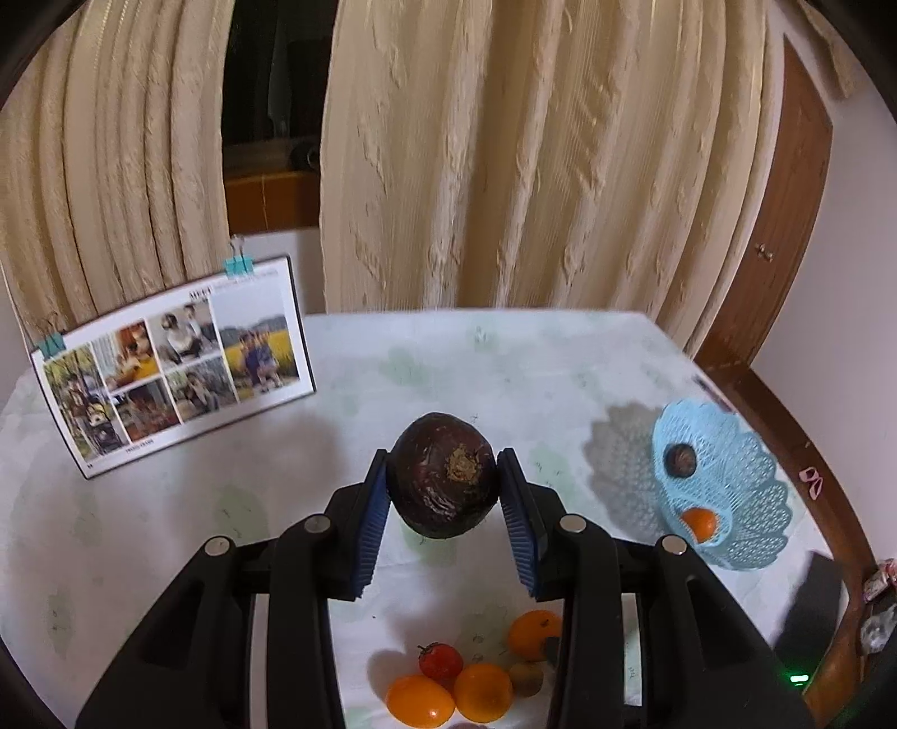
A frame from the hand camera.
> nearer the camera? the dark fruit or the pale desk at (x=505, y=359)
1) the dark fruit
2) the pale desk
1)
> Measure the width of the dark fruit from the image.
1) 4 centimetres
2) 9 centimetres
1)
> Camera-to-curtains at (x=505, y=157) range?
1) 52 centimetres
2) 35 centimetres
1)
